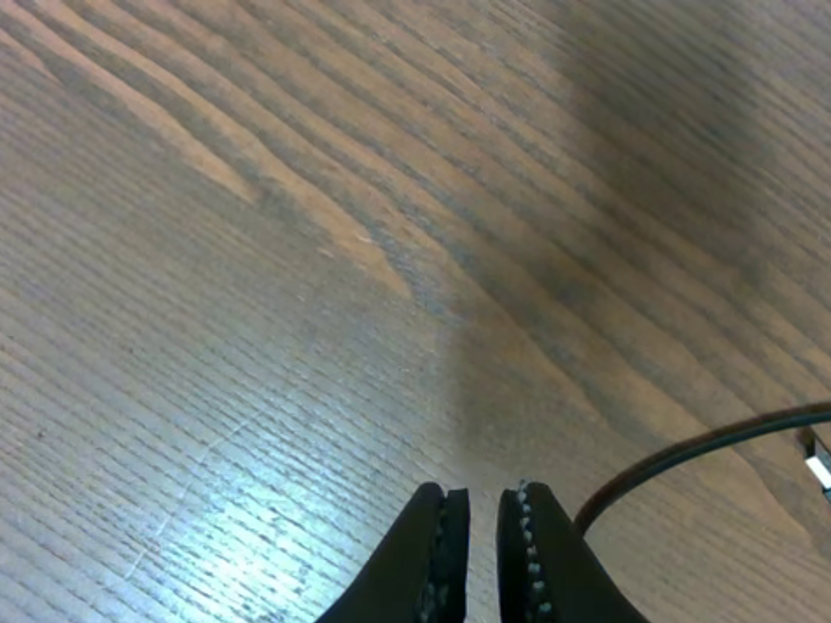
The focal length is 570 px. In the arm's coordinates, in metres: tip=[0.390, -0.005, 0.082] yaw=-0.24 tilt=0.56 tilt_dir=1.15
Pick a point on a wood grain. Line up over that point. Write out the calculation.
Wood grain: pixel (363, 247)
Going straight down, the gripper lands at: (450, 444)
Offset right in the picture ≈ -0.029 m
Offset up in the picture ≈ 0.064 m
Picture right, in the arm's axes = (cos(yaw), sin(yaw)) = (cos(-0.24), sin(-0.24)) = (0.971, -0.238)
Picture up, in the arm's axes = (-sin(yaw), cos(yaw)) = (0.238, 0.971)
Move = offset right * picture right + offset up * picture up = -0.029 * (0.971, -0.238) + 0.064 * (0.238, 0.971) = (-0.013, 0.069) m
Target = tip + move = (0.390, -0.005) + (-0.013, 0.069) = (0.377, 0.064) m
Distance to move = sqrt((-0.013)^2 + 0.069^2) = 0.070 m
Lined up before moving (within 0.02 m)? 0.070 >= 0.02, so no
